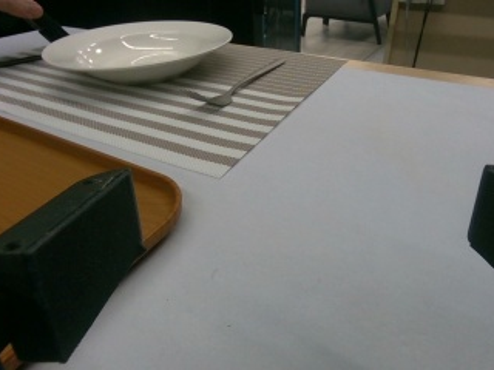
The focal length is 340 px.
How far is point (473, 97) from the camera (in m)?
0.34
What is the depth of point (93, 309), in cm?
6.6
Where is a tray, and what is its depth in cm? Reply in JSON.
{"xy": [17, 165], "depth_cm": 24.1}
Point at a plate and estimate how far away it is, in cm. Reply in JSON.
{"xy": [142, 51], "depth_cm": 45.5}
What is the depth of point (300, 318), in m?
0.15
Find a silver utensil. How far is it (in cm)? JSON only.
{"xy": [219, 100], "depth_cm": 33.8}
